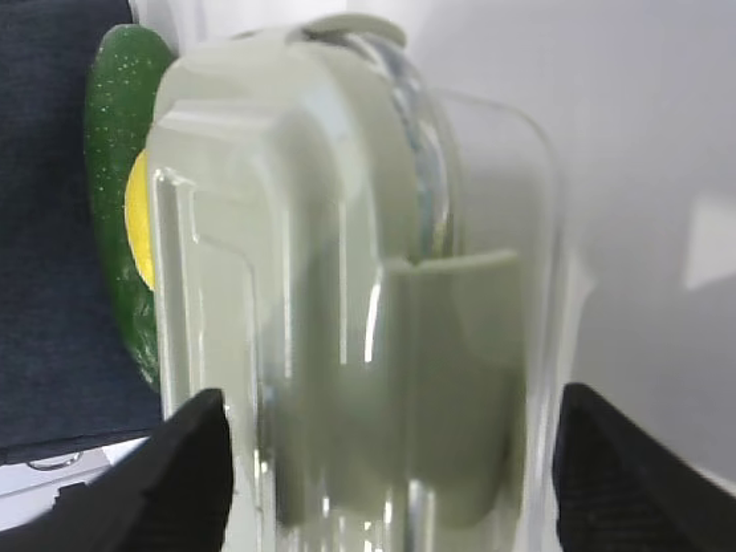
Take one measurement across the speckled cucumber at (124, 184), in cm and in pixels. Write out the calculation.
Physical size ≈ 14.3 cm
Opposite edges: (118, 323), (132, 25)
Apparent size = √((132 - 118)² + (323 - 25)²) = 298 px
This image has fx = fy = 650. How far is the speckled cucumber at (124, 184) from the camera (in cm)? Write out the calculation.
Distance from the camera = focal length · physical size / apparent size = 650 · 14.3 / 298 = 31.2 cm
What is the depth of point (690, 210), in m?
0.114
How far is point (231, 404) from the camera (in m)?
0.138
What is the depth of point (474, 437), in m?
0.106
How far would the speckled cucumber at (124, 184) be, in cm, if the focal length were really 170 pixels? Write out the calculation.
Distance from the camera = focal length · physical size / apparent size = 170 · 14.3 / 298 = 8.2 cm
